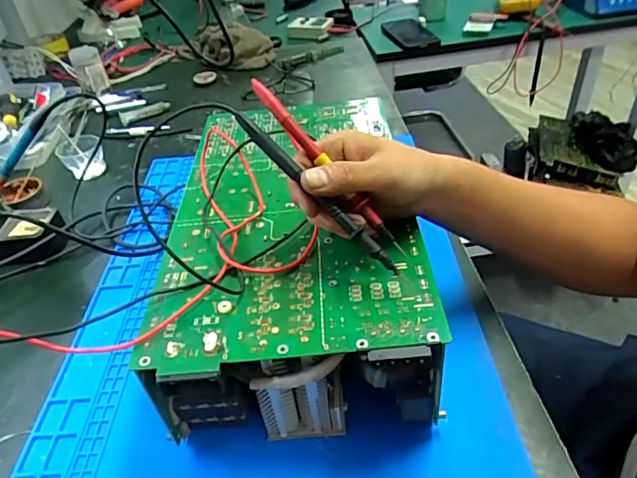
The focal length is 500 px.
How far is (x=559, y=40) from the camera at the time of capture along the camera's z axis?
1.095m

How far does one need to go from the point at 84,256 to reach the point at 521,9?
3.445 feet

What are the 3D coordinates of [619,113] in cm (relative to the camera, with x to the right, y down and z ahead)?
(103.9, -43.4, 171.4)

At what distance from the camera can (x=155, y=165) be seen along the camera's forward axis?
0.773 metres

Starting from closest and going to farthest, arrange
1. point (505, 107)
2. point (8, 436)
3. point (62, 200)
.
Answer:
point (8, 436) → point (62, 200) → point (505, 107)

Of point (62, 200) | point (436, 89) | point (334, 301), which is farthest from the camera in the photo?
point (436, 89)

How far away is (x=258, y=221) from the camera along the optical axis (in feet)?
1.420

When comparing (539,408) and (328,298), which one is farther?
(539,408)

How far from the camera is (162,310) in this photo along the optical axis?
362mm

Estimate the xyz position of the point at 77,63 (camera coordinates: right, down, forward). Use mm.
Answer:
(-490, -357, 1011)

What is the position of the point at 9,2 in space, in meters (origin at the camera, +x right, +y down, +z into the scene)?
(-0.643, -0.492, 1.033)

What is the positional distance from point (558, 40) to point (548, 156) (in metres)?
0.326

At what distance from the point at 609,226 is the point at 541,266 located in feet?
0.223

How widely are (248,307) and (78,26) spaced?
1.289 meters

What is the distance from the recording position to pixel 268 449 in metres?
0.392

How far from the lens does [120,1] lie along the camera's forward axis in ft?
4.963

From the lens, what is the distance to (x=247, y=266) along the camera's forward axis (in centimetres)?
38.6

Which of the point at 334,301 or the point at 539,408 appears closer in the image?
the point at 334,301

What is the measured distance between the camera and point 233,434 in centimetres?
40.1

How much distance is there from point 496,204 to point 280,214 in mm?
188

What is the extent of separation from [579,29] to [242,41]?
73.9 centimetres

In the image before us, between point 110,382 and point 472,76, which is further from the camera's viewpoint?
point 472,76

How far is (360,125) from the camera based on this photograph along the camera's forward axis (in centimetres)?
56.5
